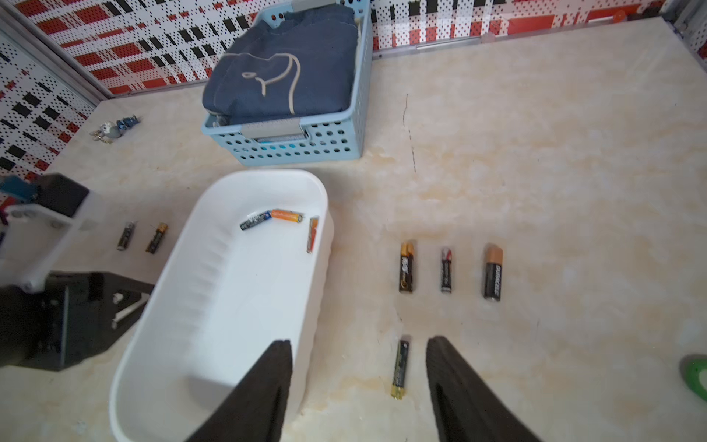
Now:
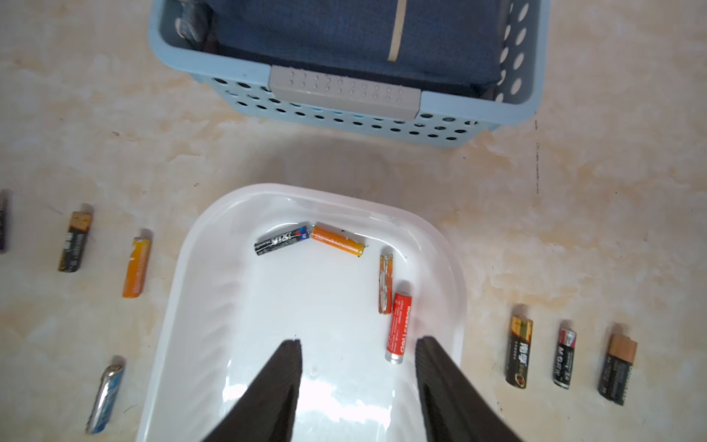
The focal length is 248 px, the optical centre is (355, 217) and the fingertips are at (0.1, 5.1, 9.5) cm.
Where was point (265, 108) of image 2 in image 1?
[254, 157]
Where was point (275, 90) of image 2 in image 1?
[242, 132]
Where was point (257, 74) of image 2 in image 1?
[236, 128]
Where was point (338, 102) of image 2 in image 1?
[268, 131]
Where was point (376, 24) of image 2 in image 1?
[282, 100]
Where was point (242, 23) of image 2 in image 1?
[236, 116]
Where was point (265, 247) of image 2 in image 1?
[246, 224]
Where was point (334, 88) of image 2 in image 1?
[264, 125]
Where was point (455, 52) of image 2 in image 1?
[318, 101]
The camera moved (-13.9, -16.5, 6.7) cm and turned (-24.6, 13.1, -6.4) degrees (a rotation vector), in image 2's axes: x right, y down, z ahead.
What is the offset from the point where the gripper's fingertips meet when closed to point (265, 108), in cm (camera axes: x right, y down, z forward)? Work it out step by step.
In image 1: (254, 157)
Lens distortion: small
Without the rotation = (254, 157) rotated by (24.6, -13.1, 6.4) degrees = (156, -23)
Shift in y = -23 - 108 = -131 px
Pixels from centre = -23 - 217 = -240 px
Depth = (focal length · move down - pixels from centre · move ahead) / shift = (248 · (-16.5) - (-240) · 6.7) / (-131) = (-4092 - (-1608)) / (-131) = -2484 / (-131) = 19.0 cm
Right of the camera ≈ -6.9 cm
Down from the camera ≈ -7.7 cm
From the fingertips = (right, down, depth) - fingertips = (-6.9, -7.7, 19.0) - (0.1, 5.1, 9.5) = (-7.0, -12.8, 9.5) cm
Between the fingers? no
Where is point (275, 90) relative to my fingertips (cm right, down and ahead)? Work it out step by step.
In image 1: (242, 132)
Lens distortion: small
Without the rotation = (242, 132) rotated by (24.6, -13.1, 6.4) degrees = (128, -79)
Shift in y = -79 - 90 = -169 px
Pixels from centre = -79 - 217 = -296 px
Depth = (focal length · move down - pixels from centre · move ahead) / shift = (248 · (-16.5) - (-296) · 6.7) / (-169) = (-4092 - (-1983.2)) / (-169) = -2108.8 / (-169) = 12.5 cm
Right of the camera ≈ -4.1 cm
Down from the camera ≈ -6.0 cm
From the fingertips = (right, down, depth) - fingertips = (-4.1, -6.0, 12.5) - (0.1, 5.1, 9.5) = (-4.2, -11.1, 3.0) cm
Between the fingers? no
